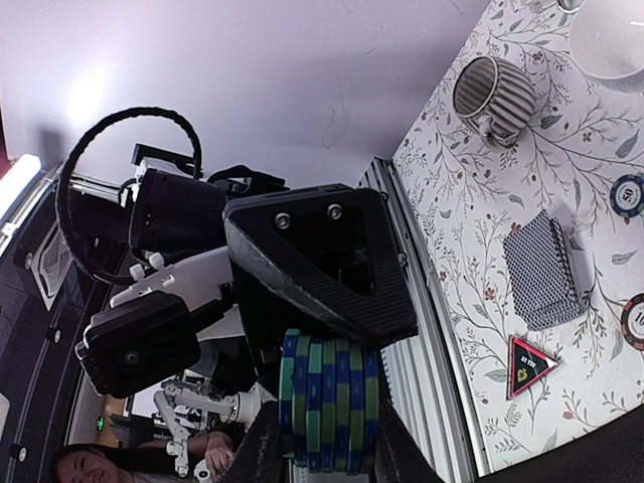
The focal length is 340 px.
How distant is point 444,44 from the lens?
1.863ft

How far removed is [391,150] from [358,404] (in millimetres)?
723

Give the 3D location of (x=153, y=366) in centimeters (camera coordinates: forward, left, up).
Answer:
(13.2, 7.5, -5.6)

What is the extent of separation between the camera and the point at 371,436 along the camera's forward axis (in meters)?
0.070

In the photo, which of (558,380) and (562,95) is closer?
(558,380)

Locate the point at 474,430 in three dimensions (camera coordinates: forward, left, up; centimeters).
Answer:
(31.2, -16.5, -20.8)

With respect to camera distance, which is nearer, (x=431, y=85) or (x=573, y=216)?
(x=573, y=216)

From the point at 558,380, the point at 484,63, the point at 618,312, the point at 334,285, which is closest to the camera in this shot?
the point at 334,285

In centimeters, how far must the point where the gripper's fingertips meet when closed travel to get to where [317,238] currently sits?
6.7

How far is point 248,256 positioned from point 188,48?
609mm

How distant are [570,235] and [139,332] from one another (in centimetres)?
35.0

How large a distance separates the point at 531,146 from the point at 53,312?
215.52 inches

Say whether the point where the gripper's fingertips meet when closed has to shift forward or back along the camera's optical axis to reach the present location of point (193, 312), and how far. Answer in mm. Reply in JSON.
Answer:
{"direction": "forward", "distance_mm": 58}

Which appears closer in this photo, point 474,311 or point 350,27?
point 474,311

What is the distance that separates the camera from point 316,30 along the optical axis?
1.799ft

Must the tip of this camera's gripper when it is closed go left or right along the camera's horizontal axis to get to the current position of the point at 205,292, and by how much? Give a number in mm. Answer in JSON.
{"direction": "left", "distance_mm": 59}

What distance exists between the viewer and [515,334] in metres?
0.307

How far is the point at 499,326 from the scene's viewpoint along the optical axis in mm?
330

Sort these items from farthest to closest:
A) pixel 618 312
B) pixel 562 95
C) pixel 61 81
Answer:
pixel 61 81, pixel 562 95, pixel 618 312

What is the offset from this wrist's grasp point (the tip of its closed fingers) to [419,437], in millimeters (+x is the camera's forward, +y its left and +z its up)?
(292, -123, -205)

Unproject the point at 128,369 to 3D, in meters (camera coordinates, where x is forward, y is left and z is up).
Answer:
(0.124, 0.084, -0.056)

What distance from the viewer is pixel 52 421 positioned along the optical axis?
3273mm

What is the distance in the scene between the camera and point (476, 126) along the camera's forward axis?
0.352m

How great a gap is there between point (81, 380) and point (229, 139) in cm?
550.4

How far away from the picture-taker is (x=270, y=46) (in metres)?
0.564

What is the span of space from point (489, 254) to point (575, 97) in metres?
0.211

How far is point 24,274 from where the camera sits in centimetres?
295.0
